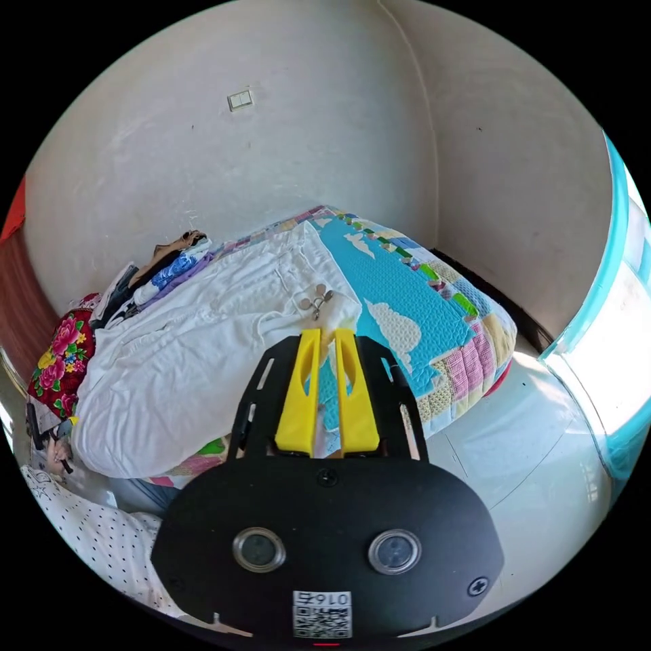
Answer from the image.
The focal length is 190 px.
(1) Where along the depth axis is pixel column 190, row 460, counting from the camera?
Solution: 9.5 inches
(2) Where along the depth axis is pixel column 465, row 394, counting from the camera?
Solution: 11.2 inches
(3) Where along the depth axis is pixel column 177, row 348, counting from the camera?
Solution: 14.6 inches
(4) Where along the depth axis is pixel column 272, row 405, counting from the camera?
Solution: 2.8 inches
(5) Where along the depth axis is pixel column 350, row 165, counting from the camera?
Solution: 44.3 inches
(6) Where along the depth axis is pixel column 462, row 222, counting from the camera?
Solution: 59.2 inches
